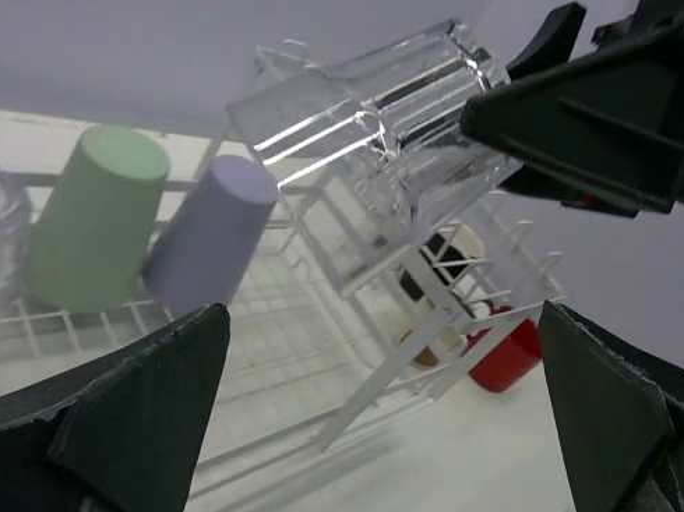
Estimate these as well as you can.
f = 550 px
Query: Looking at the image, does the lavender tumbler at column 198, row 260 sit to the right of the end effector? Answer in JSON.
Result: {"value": false}
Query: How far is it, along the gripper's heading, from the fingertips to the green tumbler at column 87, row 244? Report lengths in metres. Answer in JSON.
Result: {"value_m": 0.181}
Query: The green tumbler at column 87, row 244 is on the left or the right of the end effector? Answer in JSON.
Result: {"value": "left"}
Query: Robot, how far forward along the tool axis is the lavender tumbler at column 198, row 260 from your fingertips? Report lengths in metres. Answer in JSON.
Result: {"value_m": 0.214}
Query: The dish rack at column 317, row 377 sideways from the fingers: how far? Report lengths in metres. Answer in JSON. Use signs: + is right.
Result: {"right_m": -0.086}
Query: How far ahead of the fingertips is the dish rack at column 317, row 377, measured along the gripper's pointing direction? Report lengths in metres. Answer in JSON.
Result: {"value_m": 0.202}
